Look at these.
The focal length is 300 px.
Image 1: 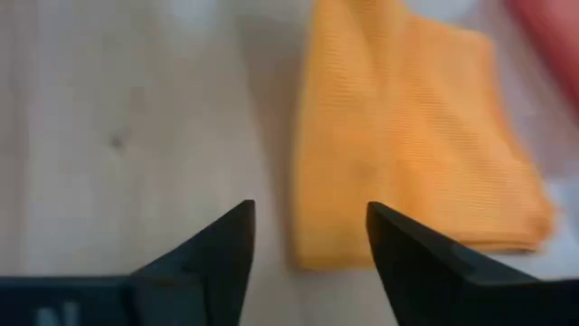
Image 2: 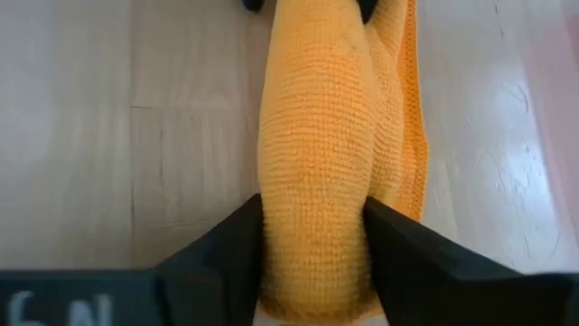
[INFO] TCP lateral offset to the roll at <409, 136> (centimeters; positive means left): -4.2
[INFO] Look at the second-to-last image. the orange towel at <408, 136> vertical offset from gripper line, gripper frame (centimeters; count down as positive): -1.1
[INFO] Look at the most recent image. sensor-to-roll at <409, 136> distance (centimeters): 12.9
